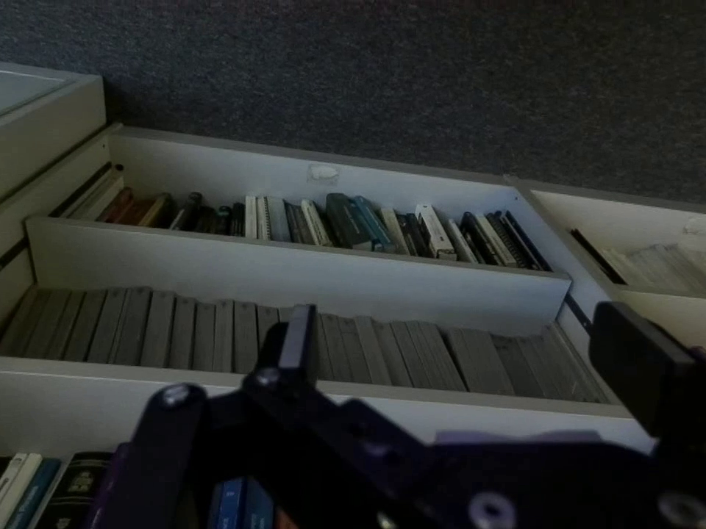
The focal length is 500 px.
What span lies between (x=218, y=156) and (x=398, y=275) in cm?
54.4

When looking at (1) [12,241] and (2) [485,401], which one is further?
(1) [12,241]

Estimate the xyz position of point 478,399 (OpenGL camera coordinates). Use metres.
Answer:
(0.162, -0.174, -0.649)

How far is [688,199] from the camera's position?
1437 mm

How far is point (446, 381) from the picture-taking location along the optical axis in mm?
884

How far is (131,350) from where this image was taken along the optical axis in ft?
2.62

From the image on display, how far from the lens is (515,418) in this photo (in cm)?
64.7

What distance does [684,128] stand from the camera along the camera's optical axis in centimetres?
132.0

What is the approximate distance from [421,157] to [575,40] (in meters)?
0.45

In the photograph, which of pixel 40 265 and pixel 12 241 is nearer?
pixel 12 241

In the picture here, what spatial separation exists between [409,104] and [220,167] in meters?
0.49

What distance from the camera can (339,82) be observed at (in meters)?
1.20

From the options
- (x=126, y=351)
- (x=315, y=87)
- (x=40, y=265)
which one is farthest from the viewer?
(x=315, y=87)

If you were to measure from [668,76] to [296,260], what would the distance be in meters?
1.05

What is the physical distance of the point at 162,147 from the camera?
1.17 metres

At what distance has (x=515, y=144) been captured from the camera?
4.288ft

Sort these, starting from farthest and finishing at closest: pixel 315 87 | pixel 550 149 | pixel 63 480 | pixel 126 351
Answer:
pixel 550 149
pixel 315 87
pixel 126 351
pixel 63 480

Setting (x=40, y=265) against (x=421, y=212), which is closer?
(x=40, y=265)

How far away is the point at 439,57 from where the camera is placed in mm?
1184

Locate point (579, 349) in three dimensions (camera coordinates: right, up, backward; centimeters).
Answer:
(43.5, -16.3, -96.4)

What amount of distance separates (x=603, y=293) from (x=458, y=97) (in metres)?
0.59

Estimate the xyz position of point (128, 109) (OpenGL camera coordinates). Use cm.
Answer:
(-53.7, 37.3, -120.9)

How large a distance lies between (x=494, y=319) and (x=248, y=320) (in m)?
0.49
